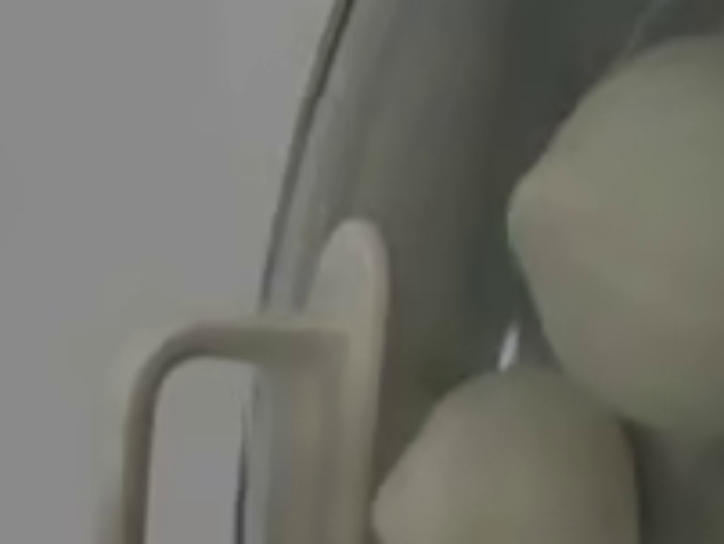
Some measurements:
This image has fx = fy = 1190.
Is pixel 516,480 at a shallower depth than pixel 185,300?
Yes

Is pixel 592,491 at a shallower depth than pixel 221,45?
Yes

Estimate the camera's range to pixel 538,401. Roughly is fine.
274 millimeters

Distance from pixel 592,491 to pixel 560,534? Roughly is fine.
11 millimeters

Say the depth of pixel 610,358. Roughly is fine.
257 millimeters

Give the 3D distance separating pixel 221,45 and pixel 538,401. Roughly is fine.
335 millimeters

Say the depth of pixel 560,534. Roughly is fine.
260 millimeters

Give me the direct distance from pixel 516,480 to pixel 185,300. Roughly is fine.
319 millimeters

